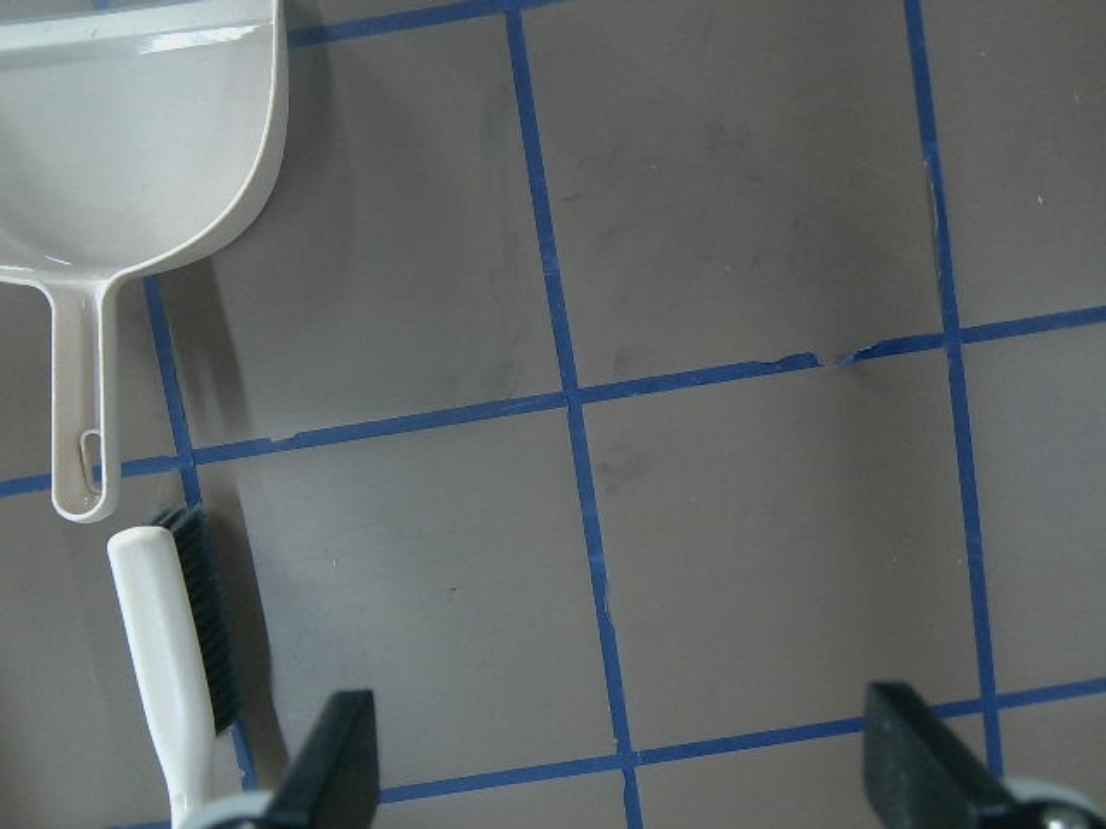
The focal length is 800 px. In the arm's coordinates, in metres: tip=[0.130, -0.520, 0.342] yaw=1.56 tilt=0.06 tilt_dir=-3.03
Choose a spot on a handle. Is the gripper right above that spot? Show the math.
Handle: pixel (82, 306)
Spot straight below the gripper: (582, 488)
Offset right in the image: about -0.277 m
Offset up in the image: about 0.113 m
Image right, in the arm's axes = (cos(yaw), sin(yaw)) = (cos(1.56), sin(1.56)) = (0.011, 1.000)
Image up, in the arm's axes = (-sin(yaw), cos(yaw)) = (-1.000, 0.011)
Move = offset right * image right + offset up * image up = -0.277 * (0.011, 1.000) + 0.113 * (-1.000, 0.011) = (-0.116, -0.276) m
Goal = tip + move = (0.130, -0.520) + (-0.116, -0.276) = (0.014, -0.796) m
Length of the move = sqrt((-0.116)^2 + (-0.276)^2) = 0.299 m
Lined up (within 0.02 m)? 0.299 >= 0.02, so no
